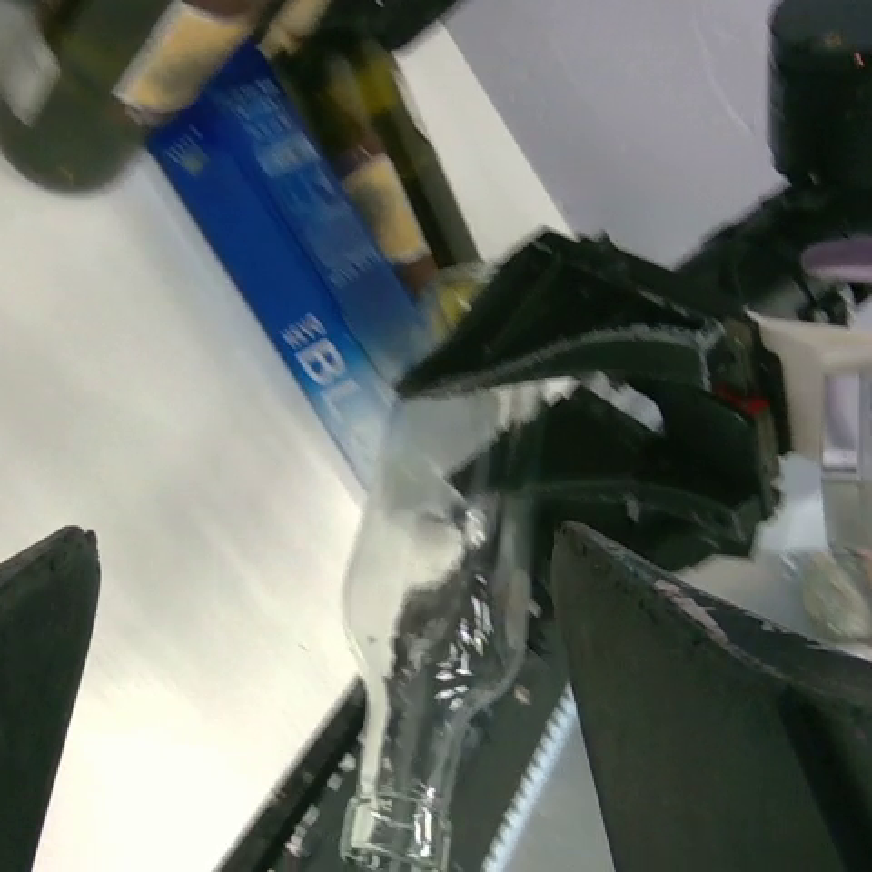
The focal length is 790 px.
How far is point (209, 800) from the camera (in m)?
0.362
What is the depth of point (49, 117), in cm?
34.2
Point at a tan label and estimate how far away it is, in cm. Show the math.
Location: (375, 189)
Edges: (362, 164), (411, 261)
Span in the image = √((411 - 362)² + (261 - 164)²) = 109 px
Real span ≈ 6.3 cm
Depth = focal length · real span / span in the image = 790 · 6.3 / 109 = 45.7 cm
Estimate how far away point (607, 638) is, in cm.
11.6
